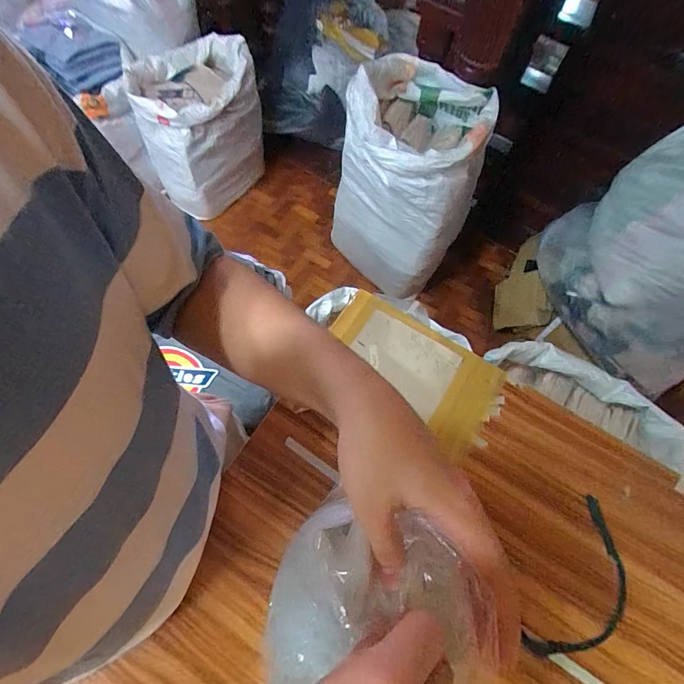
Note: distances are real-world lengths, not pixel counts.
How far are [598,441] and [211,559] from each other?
0.549 metres

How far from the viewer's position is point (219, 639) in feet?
1.438

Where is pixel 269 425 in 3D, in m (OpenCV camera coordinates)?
(-0.102, 0.118, 0.531)

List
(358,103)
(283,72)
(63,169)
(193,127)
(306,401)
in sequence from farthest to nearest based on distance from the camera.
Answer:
(283,72) > (193,127) > (358,103) > (306,401) > (63,169)

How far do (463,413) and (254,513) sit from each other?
0.315m

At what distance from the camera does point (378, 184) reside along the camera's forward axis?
1.087 metres

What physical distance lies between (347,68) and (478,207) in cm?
99.0

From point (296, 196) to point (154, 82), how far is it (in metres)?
0.644

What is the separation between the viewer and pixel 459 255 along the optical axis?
1.692 meters

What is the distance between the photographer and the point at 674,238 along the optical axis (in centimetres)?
94.0

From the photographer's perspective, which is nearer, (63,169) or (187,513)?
(63,169)

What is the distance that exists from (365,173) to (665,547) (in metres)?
1.037

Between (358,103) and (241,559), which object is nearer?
(241,559)

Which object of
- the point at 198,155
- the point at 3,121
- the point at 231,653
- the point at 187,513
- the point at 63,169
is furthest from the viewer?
the point at 198,155

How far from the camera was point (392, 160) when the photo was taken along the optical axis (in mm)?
980

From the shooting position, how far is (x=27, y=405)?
187 mm

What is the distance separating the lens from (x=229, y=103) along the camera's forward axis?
123.5 cm

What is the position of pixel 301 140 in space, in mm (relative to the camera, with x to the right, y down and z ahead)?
(-179, -892, 1662)

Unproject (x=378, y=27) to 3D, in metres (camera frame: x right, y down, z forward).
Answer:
(0.153, -1.302, 1.557)

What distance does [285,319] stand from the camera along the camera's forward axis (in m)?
0.301

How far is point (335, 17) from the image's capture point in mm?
1417

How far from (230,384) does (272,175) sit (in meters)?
1.184
